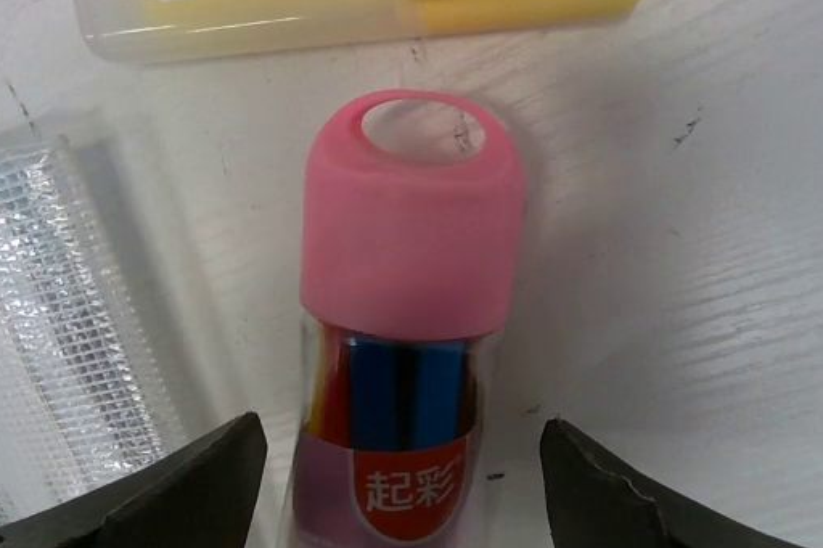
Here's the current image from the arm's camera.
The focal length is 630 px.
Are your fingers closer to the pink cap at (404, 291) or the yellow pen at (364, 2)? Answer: the pink cap
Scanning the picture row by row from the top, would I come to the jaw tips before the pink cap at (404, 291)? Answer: no
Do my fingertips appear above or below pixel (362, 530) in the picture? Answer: above
